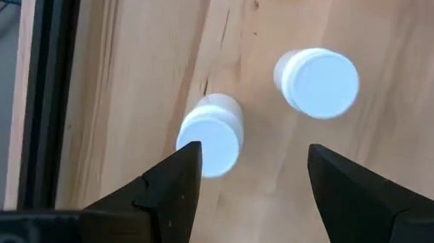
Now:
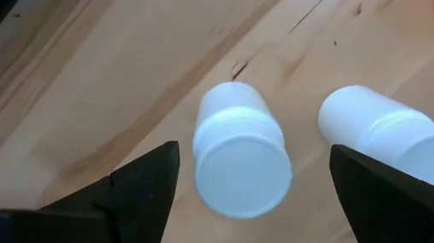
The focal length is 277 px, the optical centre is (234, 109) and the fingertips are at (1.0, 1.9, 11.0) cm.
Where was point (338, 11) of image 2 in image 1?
[244, 13]
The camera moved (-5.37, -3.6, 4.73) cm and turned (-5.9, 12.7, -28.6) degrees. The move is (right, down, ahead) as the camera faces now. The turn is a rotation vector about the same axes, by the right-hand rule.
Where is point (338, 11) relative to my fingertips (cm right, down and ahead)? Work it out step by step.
Match in image 1: (244, 13)
Lens distortion: small
Corrected for the turn = (244, 13) rotated by (5.9, -12.7, 28.6) degrees = (238, -17)
Shift in x = 238 - 338 = -100 px
Pixels from centre = 238 - 234 = 4 px
Depth = (focal length * move right - pixels from centre * move ahead) / shift = (277 * (-5.37) - 4 * 4.73) / (-100) = (-1487.49 - 18.92) / (-100) = -1506.41 / (-100) = 15.1 cm
Right of the camera = (x - centre x) * depth / focal length = (338 - 234) * 15.1 / 277 = 5.7 cm
Down from the camera = (y - centre y) * depth / focal length = (11 - 109) * 15.1 / 277 = -5.3 cm
From the fingertips = (right, down, depth) - fingertips = (5.7, -5.3, 15.1) - (1.0, 1.9, 11.0) = (4.7, -7.2, 4.1) cm
Between the fingers? no
